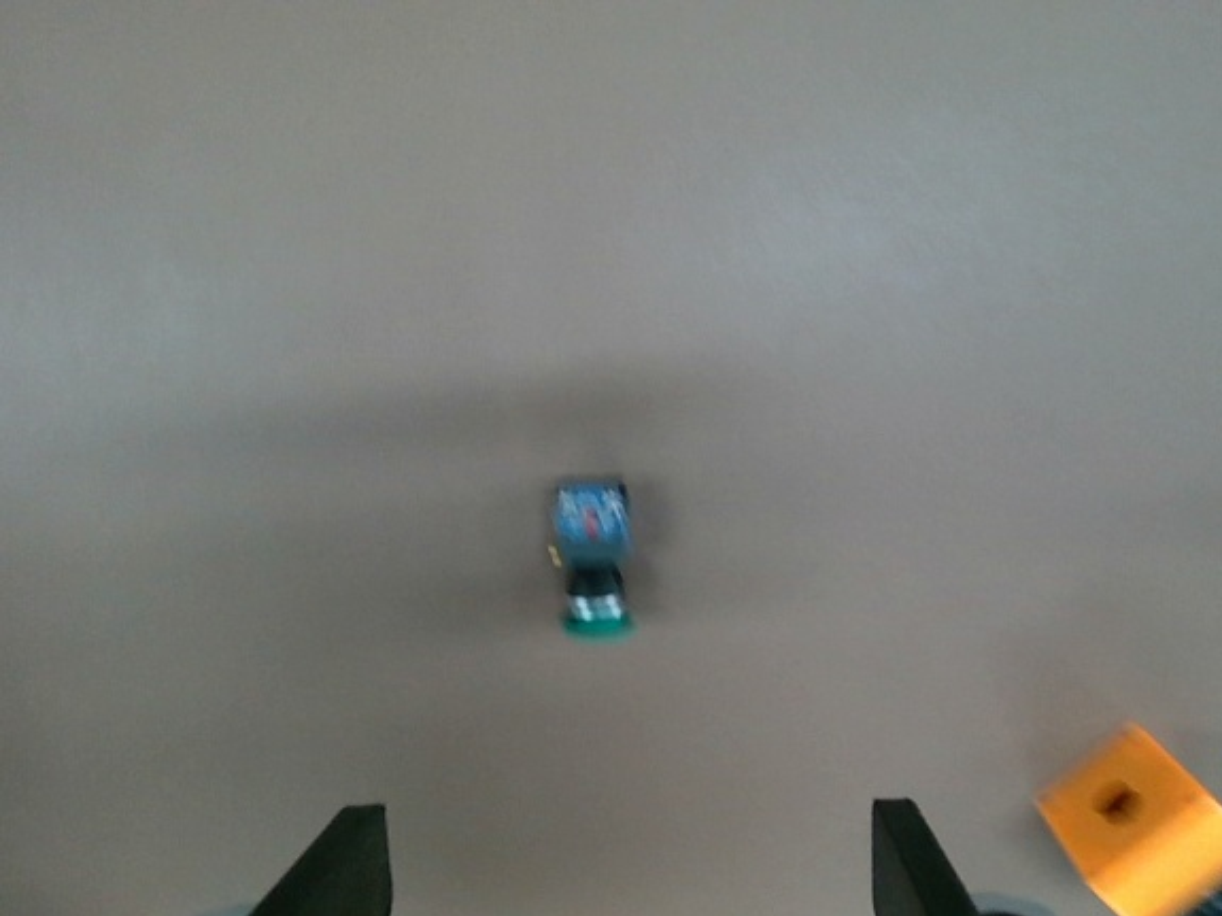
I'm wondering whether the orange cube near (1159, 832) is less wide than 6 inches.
yes
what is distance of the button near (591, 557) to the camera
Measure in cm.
~41.1 centimeters
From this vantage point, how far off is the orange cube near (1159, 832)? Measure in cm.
~38.6 centimeters
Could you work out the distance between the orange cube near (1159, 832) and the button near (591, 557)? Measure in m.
~0.301 meters
